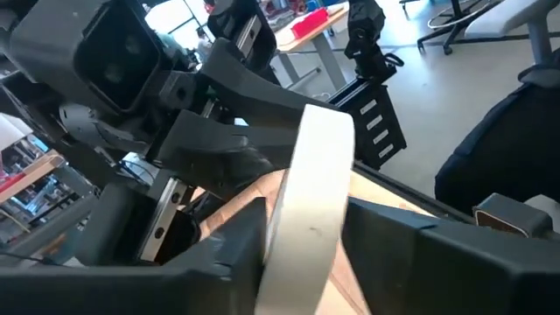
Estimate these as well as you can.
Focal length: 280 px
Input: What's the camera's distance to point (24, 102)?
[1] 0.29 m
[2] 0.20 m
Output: 2
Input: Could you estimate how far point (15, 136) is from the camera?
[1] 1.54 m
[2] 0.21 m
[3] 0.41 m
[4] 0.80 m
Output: 1
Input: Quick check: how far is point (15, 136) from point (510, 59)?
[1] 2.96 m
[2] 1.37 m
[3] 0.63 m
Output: 1
